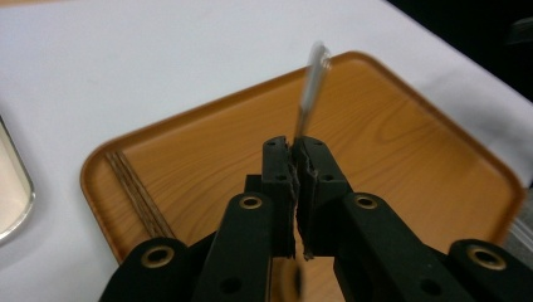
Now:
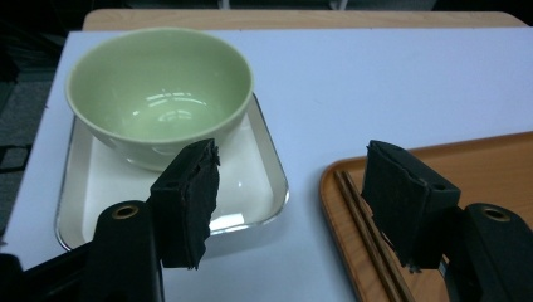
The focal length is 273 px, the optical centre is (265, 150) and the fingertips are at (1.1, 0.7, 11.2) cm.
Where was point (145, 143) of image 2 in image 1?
out of view
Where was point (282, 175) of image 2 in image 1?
[24, 174]
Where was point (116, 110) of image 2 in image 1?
out of view
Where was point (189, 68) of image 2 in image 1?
out of view
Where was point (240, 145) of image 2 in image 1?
out of view
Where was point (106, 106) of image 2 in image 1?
out of view
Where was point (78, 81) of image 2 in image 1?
out of view
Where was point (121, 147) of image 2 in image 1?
out of view
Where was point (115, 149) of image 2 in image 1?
out of view
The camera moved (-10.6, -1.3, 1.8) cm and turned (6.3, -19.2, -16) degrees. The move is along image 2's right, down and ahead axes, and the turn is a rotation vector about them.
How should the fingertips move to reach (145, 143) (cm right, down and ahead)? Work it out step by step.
Match in image 1: out of view, so can't triangulate
Depth by eye ≈ 15.0 cm
Right of the camera = (x − centre x) × depth ÷ focal length = (145 − 265) × 15.0 ÷ 273 = -6.6 cm
Down from the camera = (y − centre y) × depth ÷ focal length = (143 − 150) × 15.0 ÷ 273 = -0.4 cm
From the fingertips = (right, down, depth) − fingertips = (-6.6, -0.4, 15.0) − (1.1, 0.7, 11.2) = (-7.7, -1.1, 3.8) cm
Between the fingers? no
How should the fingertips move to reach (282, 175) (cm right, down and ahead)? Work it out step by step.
Match in image 1: (24, 174)
Lens distortion: small
Without the rotation = (24, 174) rotated by (-6.3, 19.2, 16) degrees = (151, 153)
Parallax in x = 151 − 282 = -131 px
Pixels from centre = 151 − 265 = -114 px
Depth = (focal length × move right − pixels from centre × move ahead) ÷ parallax = (273 × (-10.6) − (-114) × 1.8) ÷ (-131) = (-2893.8 − (-205.2)) ÷ (-131) = -2688.6 ÷ (-131) = 20.5 cm
Right of the camera = (x − centre x) × depth ÷ focal length = (282 − 265) × 20.5 ÷ 273 = 1.3 cm
Down from the camera = (y − centre y) × depth ÷ focal length = (175 − 150) × 20.5 ÷ 273 = 1.9 cm
From the fingertips = (right, down, depth) − fingertips = (1.3, 1.9, 20.5) − (1.1, 0.7, 11.2) = (0.2, 1.2, 9.3) cm
Between the fingers? no
